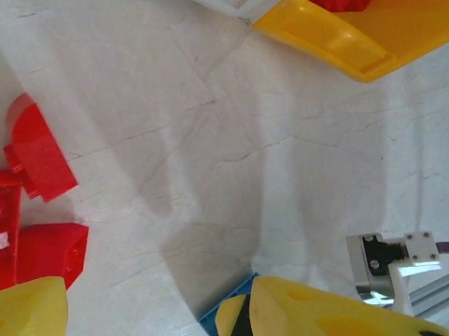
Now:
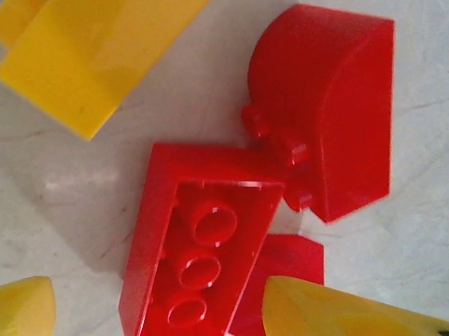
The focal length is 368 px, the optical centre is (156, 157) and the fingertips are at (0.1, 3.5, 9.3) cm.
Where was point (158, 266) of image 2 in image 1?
out of view
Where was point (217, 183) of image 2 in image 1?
out of view
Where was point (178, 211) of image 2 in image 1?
out of view
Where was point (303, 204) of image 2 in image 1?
[35, 194]
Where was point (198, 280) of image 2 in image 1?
out of view
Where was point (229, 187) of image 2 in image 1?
out of view
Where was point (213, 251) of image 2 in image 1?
out of view
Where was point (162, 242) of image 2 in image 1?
out of view
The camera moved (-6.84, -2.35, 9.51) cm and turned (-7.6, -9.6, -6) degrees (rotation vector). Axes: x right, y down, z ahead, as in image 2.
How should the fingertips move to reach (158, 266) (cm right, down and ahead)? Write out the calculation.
Match in image 1: out of view, so can't triangulate
Depth: about 10.4 cm
Right of the camera = (x - centre x) * depth / focal length = (158 - 156) * 10.4 / 368 = 0.1 cm
Down from the camera = (y - centre y) * depth / focal length = (266 - 157) * 10.4 / 368 = 3.1 cm
Offset = (right, down, depth) - fingertips = (0.1, 3.1, 10.4) - (0.1, 3.5, 9.3) = (0.0, -0.4, 1.1) cm
Between the fingers? maybe
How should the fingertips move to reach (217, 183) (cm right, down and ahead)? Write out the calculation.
Match in image 1: out of view, so can't triangulate
Depth: about 8.7 cm
Right of the camera = (x - centre x) * depth / focal length = (217 - 156) * 8.7 / 368 = 1.4 cm
Down from the camera = (y - centre y) * depth / focal length = (183 - 157) * 8.7 / 368 = 0.6 cm
Offset = (right, down, depth) - fingertips = (1.4, 0.6, 8.7) - (0.1, 3.5, 9.3) = (1.3, -2.9, -0.6) cm
Between the fingers? no
